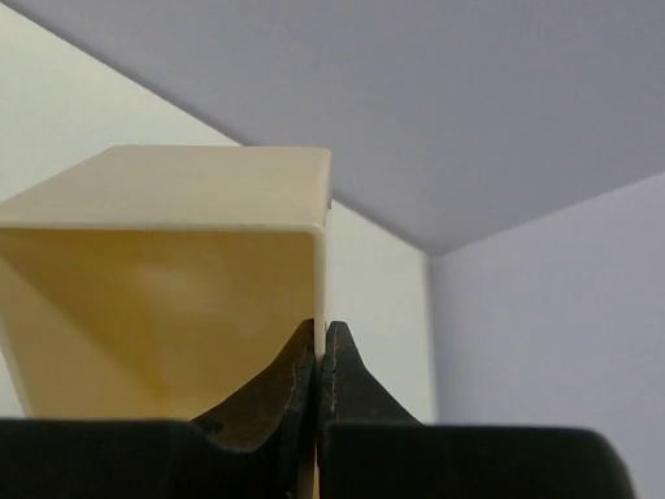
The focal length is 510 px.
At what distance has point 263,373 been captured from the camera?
0.332ft

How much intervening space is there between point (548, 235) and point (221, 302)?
564 mm

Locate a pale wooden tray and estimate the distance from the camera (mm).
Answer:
[177, 187], 132 mm

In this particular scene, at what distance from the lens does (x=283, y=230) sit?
0.106 metres

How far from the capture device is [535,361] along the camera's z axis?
0.612 m

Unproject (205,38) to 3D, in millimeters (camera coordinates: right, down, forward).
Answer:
(-105, -175, 430)

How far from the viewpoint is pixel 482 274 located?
706 millimetres

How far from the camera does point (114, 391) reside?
17.5 centimetres

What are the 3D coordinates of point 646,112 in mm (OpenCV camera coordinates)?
(303, -132, 488)

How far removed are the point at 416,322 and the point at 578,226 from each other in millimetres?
238

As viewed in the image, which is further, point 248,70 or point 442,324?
point 442,324

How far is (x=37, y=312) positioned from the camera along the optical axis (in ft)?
0.430

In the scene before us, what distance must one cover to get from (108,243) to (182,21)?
31.5 centimetres

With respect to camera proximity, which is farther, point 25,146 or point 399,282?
point 399,282

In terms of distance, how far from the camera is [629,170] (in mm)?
573

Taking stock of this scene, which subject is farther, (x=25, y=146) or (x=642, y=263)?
(x=642, y=263)

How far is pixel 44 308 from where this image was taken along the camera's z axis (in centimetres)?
13.4

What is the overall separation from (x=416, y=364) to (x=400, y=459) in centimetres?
63.7
